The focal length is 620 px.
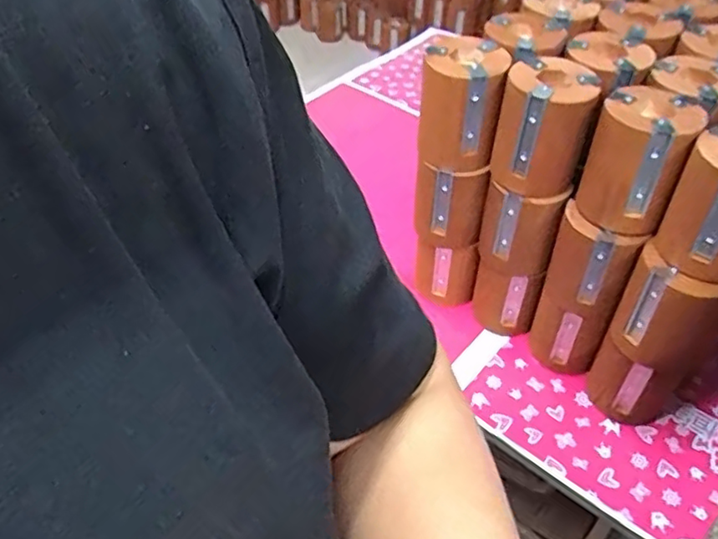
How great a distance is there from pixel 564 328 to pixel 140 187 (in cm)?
57.8

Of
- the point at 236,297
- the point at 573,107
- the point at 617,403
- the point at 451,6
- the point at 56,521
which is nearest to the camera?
the point at 56,521

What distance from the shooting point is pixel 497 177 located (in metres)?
0.59

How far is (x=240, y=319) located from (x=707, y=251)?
472 mm

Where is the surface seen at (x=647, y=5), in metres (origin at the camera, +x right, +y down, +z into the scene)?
(0.312, -0.285, 0.668)

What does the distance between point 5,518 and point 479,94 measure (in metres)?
0.51

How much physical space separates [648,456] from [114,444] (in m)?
0.61

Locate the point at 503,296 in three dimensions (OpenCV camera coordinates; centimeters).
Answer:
(15.9, 3.0, 68.1)

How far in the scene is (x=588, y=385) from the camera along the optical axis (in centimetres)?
65.7

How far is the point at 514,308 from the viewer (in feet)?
2.26

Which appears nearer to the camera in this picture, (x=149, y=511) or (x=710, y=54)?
(x=149, y=511)

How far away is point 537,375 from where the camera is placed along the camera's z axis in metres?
0.69

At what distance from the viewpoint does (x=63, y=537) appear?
0.13 m

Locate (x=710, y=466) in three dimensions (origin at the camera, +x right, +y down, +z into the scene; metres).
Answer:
(0.352, 0.197, 0.616)

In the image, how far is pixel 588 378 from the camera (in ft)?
2.14

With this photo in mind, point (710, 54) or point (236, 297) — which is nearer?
point (236, 297)

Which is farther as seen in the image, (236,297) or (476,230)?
(476,230)

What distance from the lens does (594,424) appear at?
25.39 inches

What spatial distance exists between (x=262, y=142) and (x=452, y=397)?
6.17 inches

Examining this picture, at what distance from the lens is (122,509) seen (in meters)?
0.14

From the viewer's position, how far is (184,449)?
0.14 metres

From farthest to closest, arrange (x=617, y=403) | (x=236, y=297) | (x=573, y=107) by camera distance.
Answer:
(x=617, y=403)
(x=573, y=107)
(x=236, y=297)

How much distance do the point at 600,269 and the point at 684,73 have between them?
20.3cm
